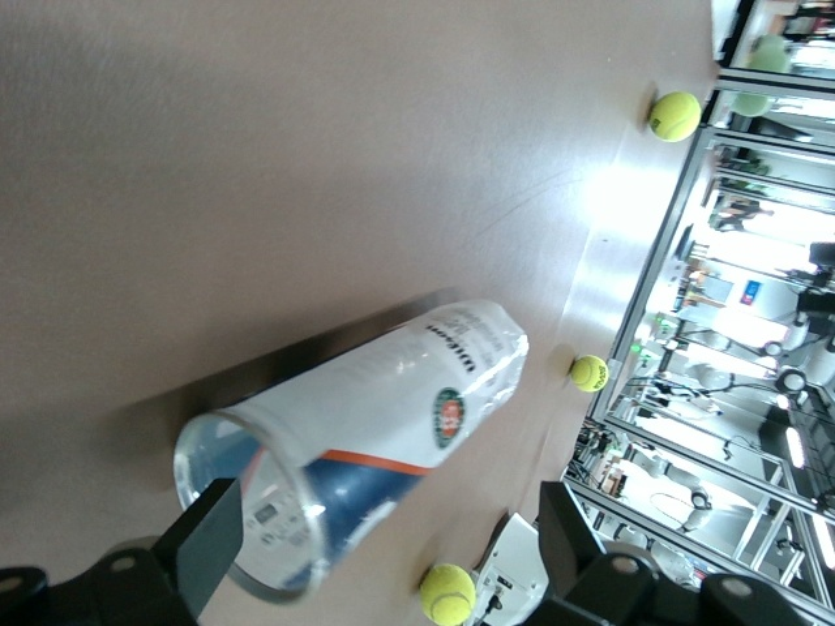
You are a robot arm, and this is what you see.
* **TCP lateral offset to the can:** Left 0.024m.
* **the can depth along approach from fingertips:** 0.027m.
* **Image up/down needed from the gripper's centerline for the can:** Up.
